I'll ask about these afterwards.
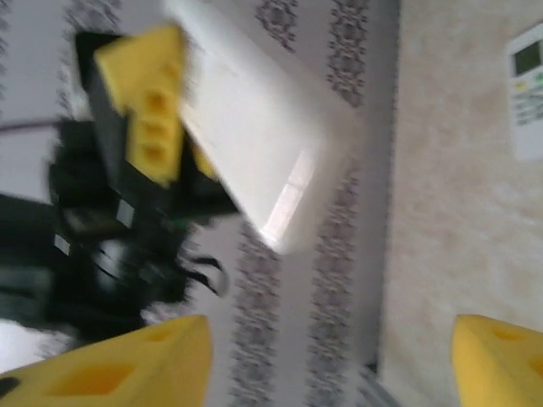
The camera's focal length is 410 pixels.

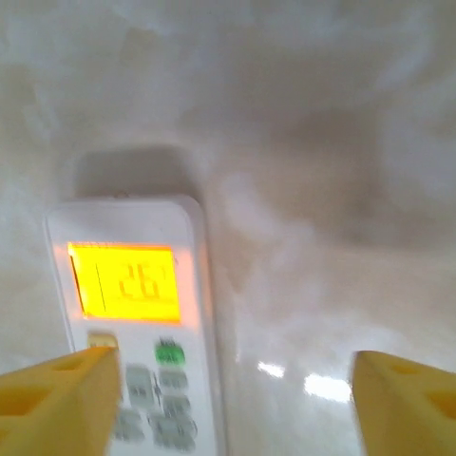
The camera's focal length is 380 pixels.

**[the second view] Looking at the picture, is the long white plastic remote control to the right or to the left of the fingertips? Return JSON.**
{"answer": "left"}

